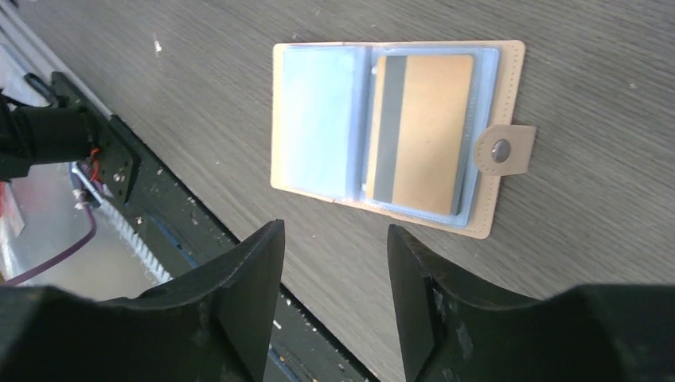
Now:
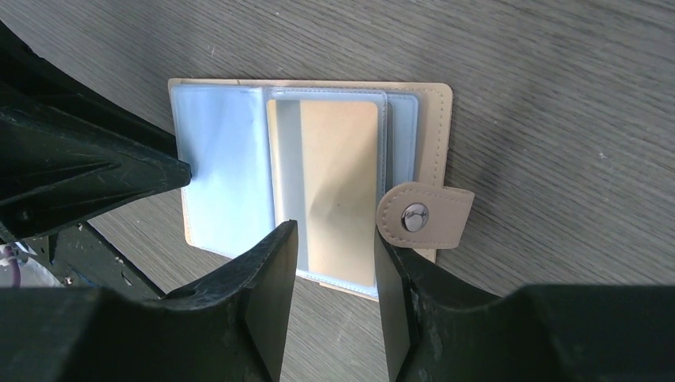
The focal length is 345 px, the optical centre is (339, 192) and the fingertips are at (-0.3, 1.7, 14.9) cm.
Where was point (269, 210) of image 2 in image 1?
[357, 147]
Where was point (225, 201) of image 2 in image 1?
[314, 140]
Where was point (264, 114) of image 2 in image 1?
[364, 70]
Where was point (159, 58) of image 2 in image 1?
[268, 20]
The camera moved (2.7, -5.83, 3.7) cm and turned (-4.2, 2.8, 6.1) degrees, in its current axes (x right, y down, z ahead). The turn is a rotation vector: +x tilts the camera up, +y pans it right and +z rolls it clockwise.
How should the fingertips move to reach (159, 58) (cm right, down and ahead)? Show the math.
Same point in image 1: (268, 20)
Lens distortion: small
Corrected for the turn = (268, 20) rotated by (4.2, -2.8, -6.1) degrees = (227, -5)
Parallax in x = 227 − 159 = 68 px
Pixels from centre = 227 − 339 = -112 px
Depth = (focal length × move right − pixels from centre × move ahead) ÷ parallax = (345 × 2.7 − (-112) × 3.7) ÷ 68 = (931.5 − (-414.4)) ÷ 68 = 1345.9 ÷ 68 = 19.8 cm
Right of the camera = (x − centre x) × depth ÷ focal length = (159 − 339) × 19.8 ÷ 345 = -10.3 cm
Down from the camera = (y − centre y) × depth ÷ focal length = (58 − 192) × 19.8 ÷ 345 = -7.7 cm
From the fingertips = (right, down, depth) − fingertips = (-10.3, -7.7, 19.8) − (-0.3, 1.7, 14.9) = (-10.0, -9.4, 4.9) cm
Is that point where the fingertips would close? no
